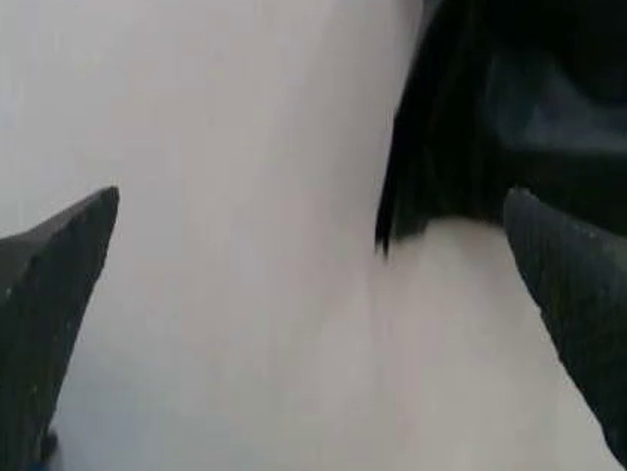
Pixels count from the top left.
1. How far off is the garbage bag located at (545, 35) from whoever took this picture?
42.9 cm
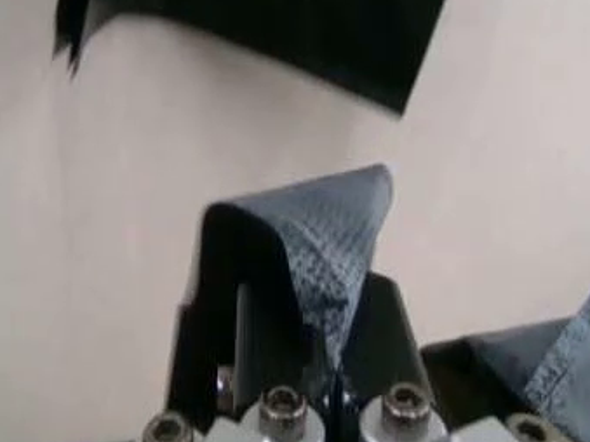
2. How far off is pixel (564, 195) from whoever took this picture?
68.2 cm
